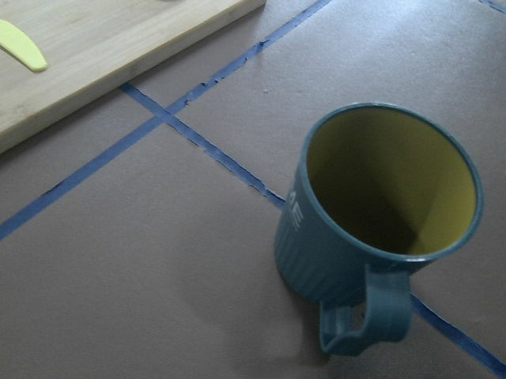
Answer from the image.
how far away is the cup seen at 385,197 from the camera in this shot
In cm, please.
22.0 cm

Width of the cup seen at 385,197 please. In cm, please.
6.5 cm

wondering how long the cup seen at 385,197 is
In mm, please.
115 mm

